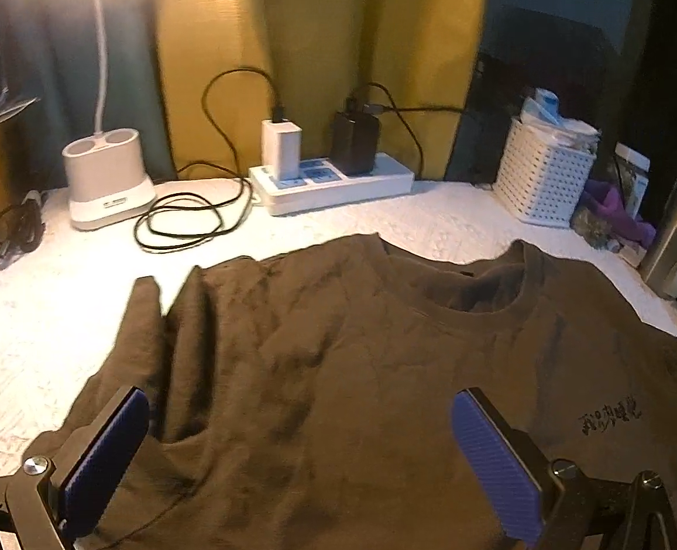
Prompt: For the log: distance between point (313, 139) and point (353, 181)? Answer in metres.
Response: 0.074m

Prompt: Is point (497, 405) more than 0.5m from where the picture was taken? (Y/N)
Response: N

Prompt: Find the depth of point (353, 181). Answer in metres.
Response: 0.391m

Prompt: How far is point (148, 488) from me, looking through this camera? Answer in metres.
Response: 0.140m

